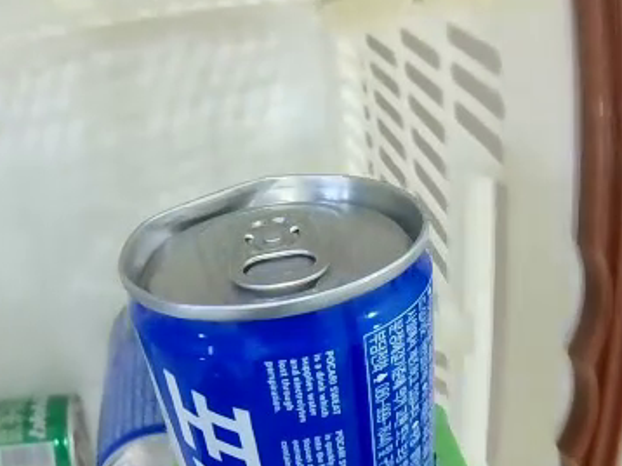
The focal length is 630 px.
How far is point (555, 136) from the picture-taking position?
135 millimetres

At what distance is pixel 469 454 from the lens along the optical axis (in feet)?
0.70

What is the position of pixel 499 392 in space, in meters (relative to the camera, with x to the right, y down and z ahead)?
(0.059, 0.049, 0.186)

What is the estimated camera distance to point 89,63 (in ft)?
0.90

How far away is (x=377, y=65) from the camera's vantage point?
9.80 inches

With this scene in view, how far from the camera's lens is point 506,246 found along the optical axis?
16.7 cm

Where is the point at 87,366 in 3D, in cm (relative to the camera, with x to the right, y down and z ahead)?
(-11.7, 6.8, 30.9)

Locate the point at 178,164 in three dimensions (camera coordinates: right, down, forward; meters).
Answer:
(-0.063, -0.033, 0.296)

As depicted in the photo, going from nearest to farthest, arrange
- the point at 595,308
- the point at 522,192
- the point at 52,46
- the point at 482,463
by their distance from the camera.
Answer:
the point at 595,308
the point at 522,192
the point at 482,463
the point at 52,46

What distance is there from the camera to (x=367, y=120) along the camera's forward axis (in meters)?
0.28

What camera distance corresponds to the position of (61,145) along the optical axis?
28.0 cm

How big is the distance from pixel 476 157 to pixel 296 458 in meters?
0.11

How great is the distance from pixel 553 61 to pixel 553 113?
12 millimetres

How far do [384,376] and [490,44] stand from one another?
10.2 centimetres

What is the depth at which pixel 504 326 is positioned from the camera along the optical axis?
176 mm

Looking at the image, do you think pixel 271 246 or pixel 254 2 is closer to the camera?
pixel 271 246

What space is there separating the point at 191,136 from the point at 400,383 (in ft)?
0.72

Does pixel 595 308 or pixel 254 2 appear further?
pixel 254 2

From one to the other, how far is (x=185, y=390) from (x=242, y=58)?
0.22 meters

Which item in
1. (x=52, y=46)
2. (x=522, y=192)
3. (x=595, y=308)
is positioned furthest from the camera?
(x=52, y=46)

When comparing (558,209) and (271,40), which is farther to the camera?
(271,40)

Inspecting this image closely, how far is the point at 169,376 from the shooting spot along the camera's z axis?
0.10m

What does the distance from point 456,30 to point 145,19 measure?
0.16 m
